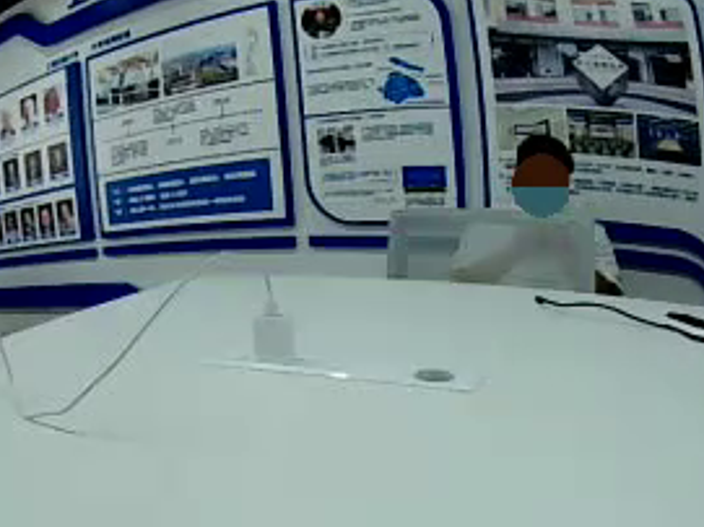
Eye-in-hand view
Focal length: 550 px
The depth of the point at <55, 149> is 2.9m.
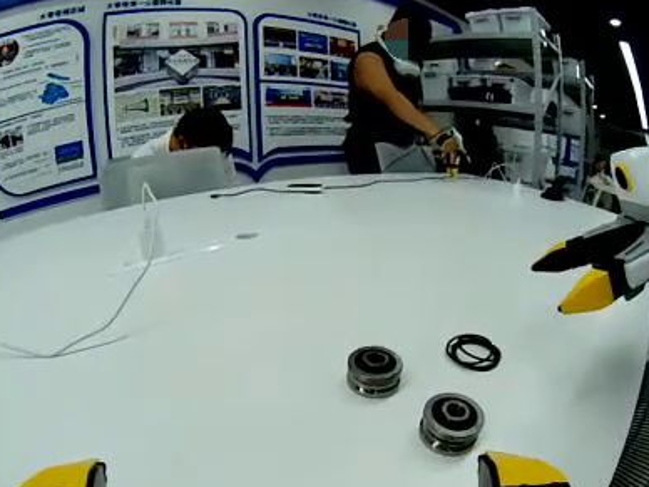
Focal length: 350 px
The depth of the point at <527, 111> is 2.0m.
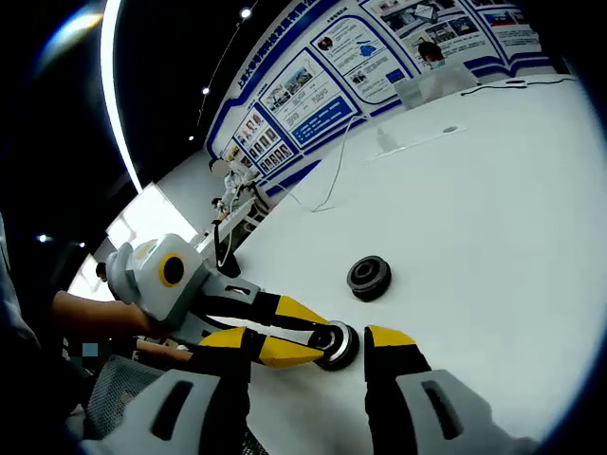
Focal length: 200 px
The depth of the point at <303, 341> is 0.2m.
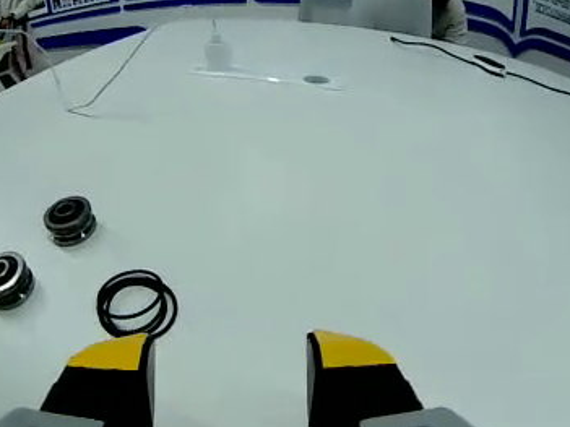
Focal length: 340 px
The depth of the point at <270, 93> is 0.5m.
